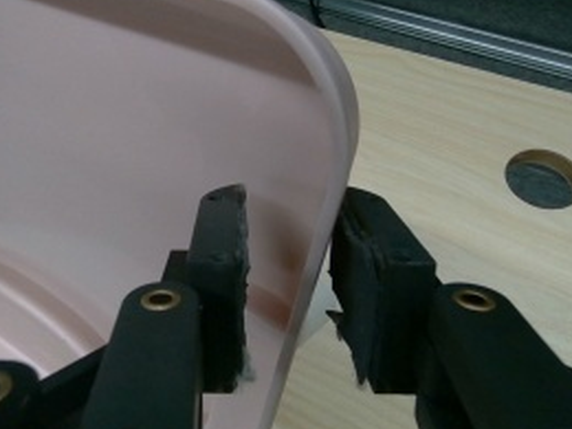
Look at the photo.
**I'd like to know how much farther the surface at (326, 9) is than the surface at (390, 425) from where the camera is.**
The surface at (326, 9) is farther by 43.9 inches.

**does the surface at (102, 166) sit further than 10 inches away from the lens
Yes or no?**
no

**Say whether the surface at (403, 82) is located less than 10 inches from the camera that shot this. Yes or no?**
no

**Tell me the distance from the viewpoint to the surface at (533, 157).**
The surface at (533, 157) sits about 14.3 inches away.

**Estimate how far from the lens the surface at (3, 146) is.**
I'd estimate 7.1 inches.

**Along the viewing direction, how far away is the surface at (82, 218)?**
About 7.1 inches from the camera.

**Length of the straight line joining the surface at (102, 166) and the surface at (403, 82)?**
Best guess: 11.6 inches.

